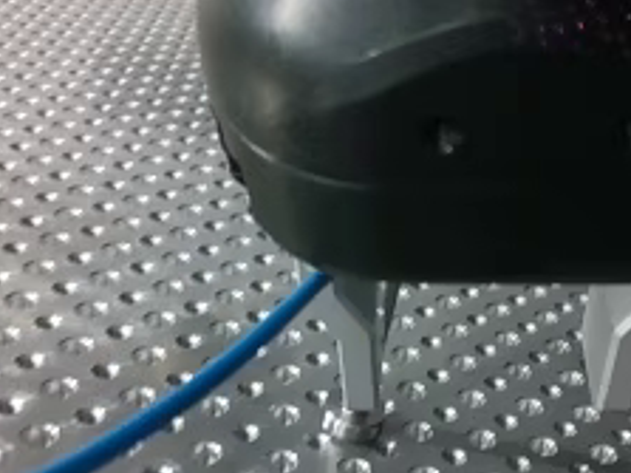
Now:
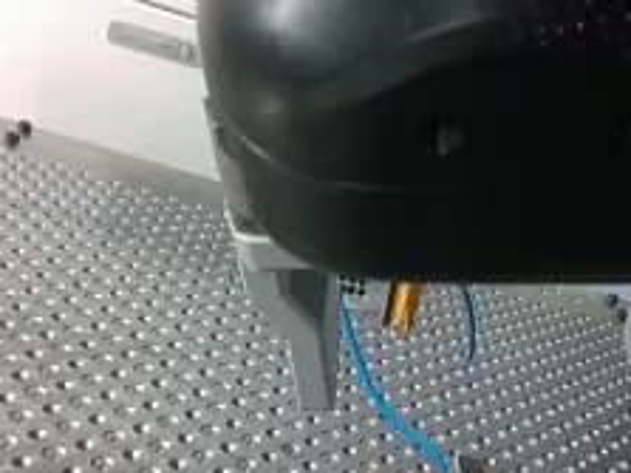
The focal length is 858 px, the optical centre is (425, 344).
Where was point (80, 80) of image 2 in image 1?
out of view
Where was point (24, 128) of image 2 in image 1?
out of view
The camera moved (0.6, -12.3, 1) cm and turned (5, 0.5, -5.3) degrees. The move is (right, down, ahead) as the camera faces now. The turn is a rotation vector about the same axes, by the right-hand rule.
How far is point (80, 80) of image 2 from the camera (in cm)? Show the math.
Match in image 1: out of view, so can't triangulate
Depth ≈ 70.8 cm
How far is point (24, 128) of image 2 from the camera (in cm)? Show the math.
Match in image 1: out of view, so can't triangulate
Depth ≈ 65.1 cm
